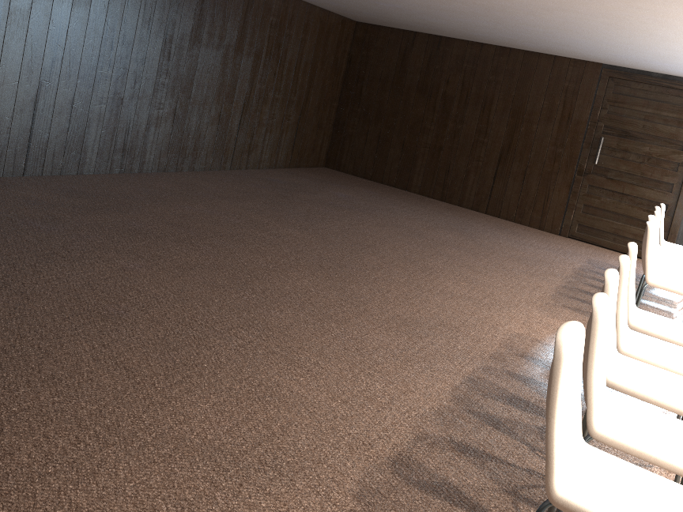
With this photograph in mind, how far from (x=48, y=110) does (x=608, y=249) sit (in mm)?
7359

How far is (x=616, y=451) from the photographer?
3690 mm

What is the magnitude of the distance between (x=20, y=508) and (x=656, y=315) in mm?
3795

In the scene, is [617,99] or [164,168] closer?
[164,168]

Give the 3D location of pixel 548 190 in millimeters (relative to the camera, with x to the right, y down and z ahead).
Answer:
(2924, -938, 9878)

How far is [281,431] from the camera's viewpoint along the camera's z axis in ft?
10.2

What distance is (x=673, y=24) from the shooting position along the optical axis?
5.21 m

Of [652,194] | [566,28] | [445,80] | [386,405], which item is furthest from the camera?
[445,80]

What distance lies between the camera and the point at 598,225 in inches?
381

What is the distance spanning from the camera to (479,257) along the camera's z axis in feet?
24.2

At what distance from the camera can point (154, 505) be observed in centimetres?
246

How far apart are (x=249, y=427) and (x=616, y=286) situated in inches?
74.3

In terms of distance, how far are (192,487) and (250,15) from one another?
7016mm

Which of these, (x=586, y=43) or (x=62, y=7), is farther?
(x=586, y=43)

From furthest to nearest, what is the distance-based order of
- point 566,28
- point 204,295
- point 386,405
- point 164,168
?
1. point 164,168
2. point 566,28
3. point 204,295
4. point 386,405

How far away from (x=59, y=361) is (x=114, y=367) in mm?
242

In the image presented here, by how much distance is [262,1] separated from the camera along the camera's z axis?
337 inches

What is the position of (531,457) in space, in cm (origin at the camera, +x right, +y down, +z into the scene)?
(87, 91, 341)

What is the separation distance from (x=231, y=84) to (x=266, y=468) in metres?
6.56

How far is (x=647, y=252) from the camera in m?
5.66

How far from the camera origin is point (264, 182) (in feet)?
29.0

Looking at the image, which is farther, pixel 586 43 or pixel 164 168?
pixel 164 168

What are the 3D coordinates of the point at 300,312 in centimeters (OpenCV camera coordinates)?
(-26, 35, 455)
